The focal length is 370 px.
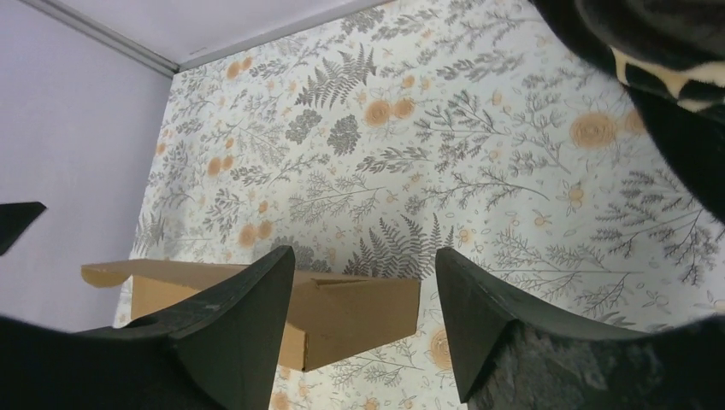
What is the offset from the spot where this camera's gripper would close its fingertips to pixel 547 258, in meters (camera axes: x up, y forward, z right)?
(-0.030, 0.210, 0.178)

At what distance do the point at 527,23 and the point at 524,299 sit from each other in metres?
0.435

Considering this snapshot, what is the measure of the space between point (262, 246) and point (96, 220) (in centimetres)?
47.2

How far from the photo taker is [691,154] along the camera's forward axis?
310mm

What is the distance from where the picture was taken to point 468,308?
0.330 ft

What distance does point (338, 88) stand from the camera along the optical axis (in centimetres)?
56.6

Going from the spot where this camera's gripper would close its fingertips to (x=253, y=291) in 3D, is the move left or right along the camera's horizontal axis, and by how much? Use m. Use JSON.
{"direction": "left", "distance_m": 0.029}

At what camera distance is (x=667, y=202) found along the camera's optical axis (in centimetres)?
31.7

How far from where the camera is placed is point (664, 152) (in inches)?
12.73

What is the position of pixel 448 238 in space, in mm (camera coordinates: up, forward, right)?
(-33, 418, 93)

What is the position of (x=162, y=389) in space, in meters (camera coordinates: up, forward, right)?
(-0.028, 0.057, -0.032)

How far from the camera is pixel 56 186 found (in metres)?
0.729

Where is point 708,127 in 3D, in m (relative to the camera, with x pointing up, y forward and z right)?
(0.068, 0.304, 0.284)

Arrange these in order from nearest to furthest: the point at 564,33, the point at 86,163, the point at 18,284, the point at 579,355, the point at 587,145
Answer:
the point at 579,355, the point at 587,145, the point at 564,33, the point at 18,284, the point at 86,163

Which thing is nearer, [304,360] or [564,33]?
[304,360]

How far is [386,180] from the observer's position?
481 millimetres

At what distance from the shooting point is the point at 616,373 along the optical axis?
0.153ft

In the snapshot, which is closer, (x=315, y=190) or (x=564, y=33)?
(x=564, y=33)

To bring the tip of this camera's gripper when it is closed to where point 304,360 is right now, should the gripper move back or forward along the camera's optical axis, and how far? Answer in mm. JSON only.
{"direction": "forward", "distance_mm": 116}

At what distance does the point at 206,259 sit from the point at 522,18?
60.1 cm

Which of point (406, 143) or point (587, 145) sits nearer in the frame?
point (587, 145)

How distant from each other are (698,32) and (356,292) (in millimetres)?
320

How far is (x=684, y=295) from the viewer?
298mm

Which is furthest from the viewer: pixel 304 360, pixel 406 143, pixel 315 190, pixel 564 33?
pixel 315 190

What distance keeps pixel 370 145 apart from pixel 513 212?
21.2cm

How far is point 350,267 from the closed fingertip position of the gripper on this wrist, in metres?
0.337

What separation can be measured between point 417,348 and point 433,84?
32.5 cm
